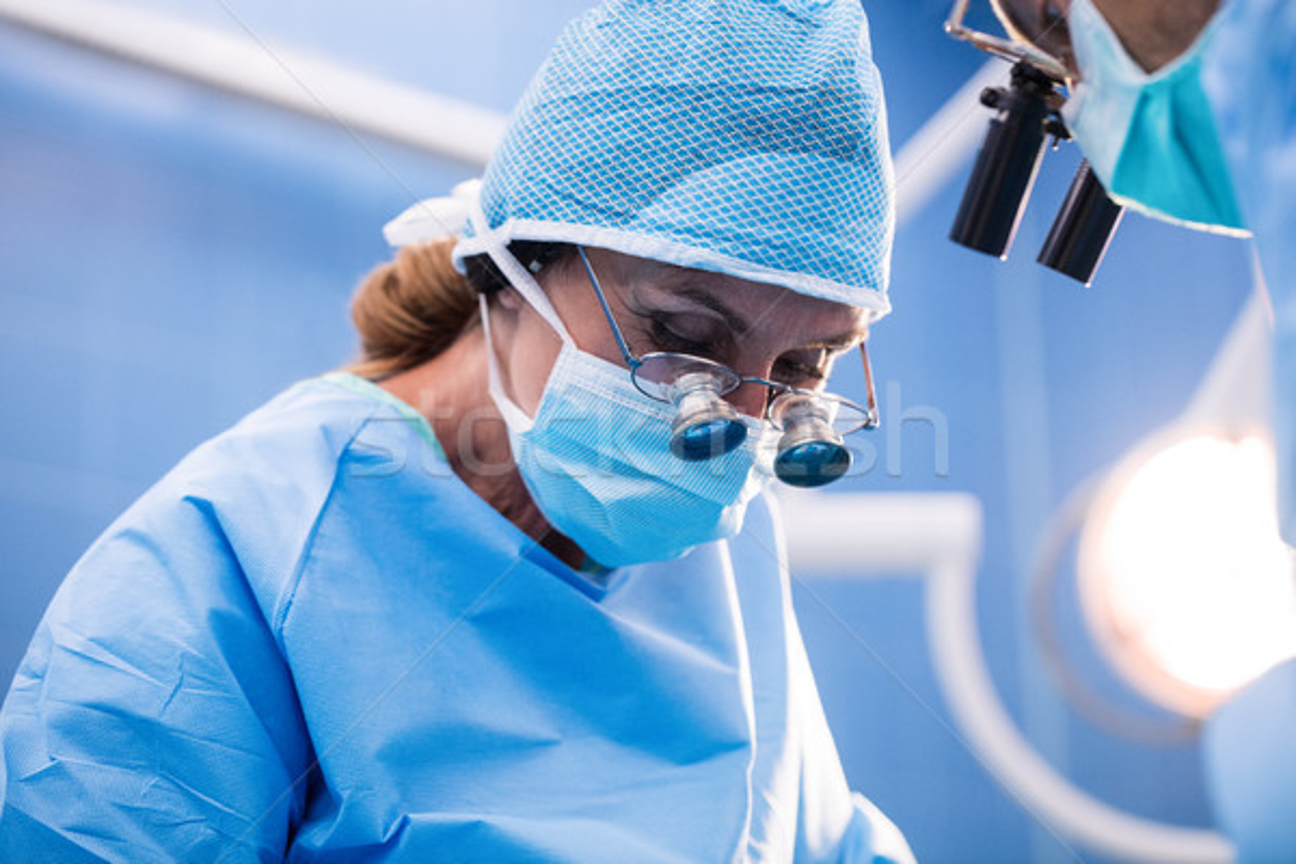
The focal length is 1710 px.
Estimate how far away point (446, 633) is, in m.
0.829
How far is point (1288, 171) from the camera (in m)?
0.572
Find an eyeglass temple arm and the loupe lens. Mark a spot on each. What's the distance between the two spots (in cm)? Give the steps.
Eyeglass temple arm: at (608, 312), depth ~ 82.0 cm
Loupe lens: at (1005, 165), depth ~ 77.6 cm
Gap across the image ~ 19.2 cm
Depth gap = 82.0 - 77.6 = 4.4 cm
Straight-line distance = sqrt(gap across the image**2 + depth gap**2) = sqrt(19.2**2 + 4.4**2) = 19.7 cm
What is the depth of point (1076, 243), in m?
0.786
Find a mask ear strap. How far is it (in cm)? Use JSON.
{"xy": [515, 271], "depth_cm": 83.5}
